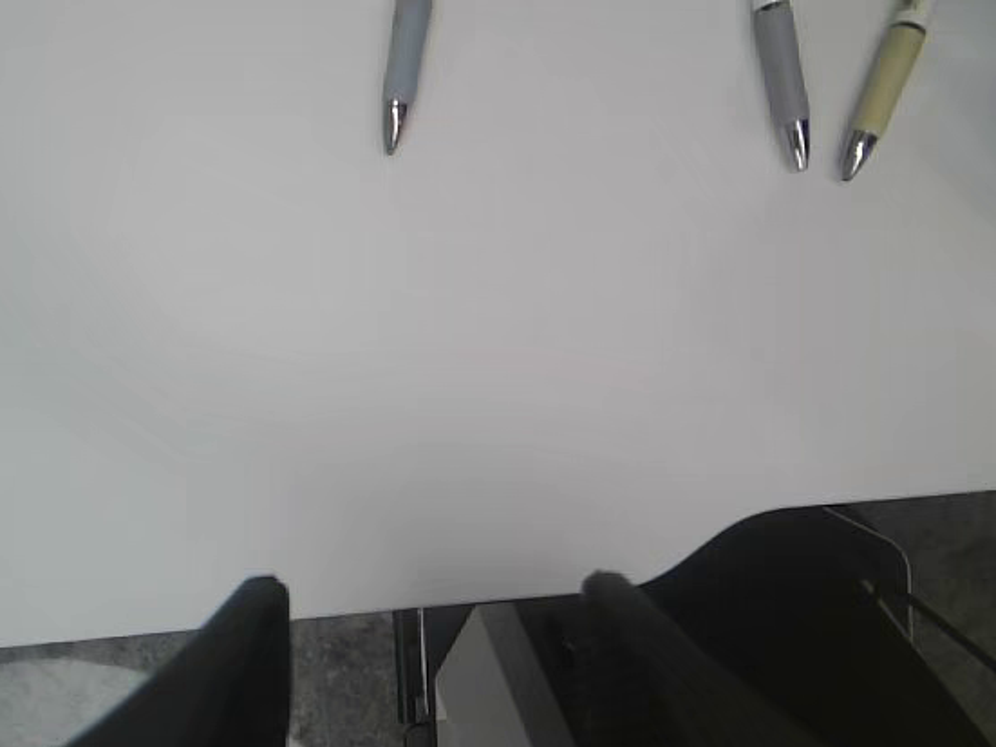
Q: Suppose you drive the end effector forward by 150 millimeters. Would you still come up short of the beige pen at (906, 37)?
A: yes
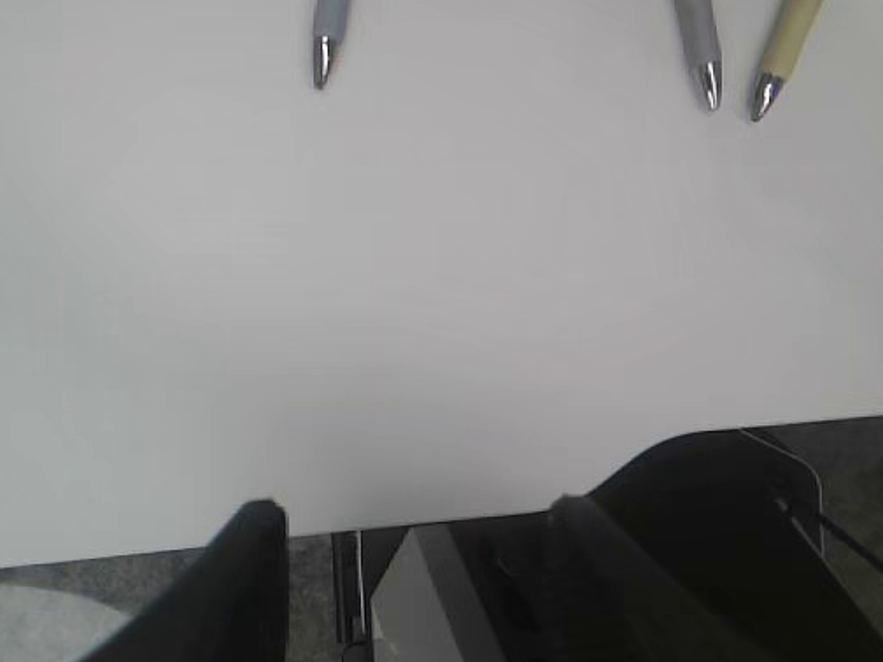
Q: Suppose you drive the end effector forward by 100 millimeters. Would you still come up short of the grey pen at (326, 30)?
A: yes
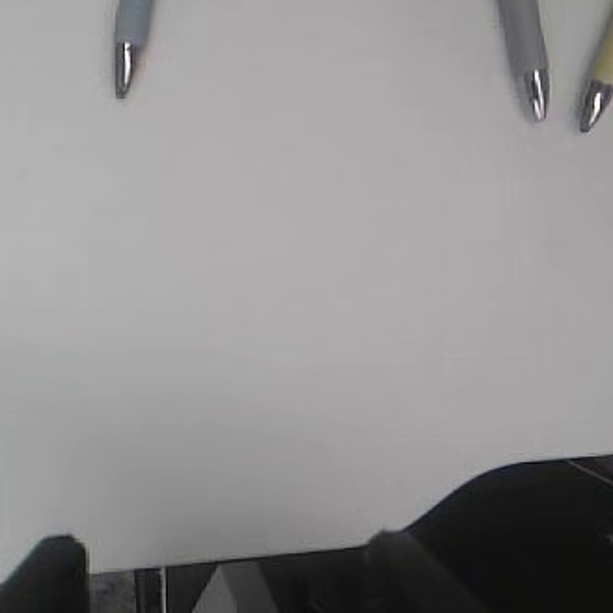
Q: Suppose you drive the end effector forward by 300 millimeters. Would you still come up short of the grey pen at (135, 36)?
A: no
